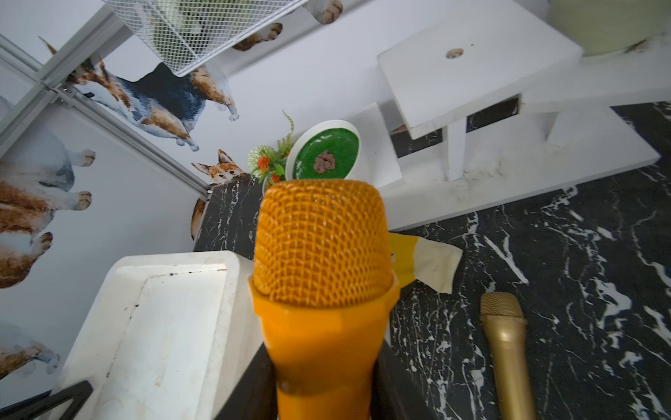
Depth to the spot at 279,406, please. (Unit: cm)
7.9 centimeters, roughly.
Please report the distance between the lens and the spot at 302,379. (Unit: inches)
The camera is 2.8 inches from the spot at 302,379.
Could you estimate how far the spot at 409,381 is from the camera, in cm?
Approximately 7.0 centimeters.
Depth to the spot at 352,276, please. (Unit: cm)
The depth is 6.9 centimeters.
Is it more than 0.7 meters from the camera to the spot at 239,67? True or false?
false
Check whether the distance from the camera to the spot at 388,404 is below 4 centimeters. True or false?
false
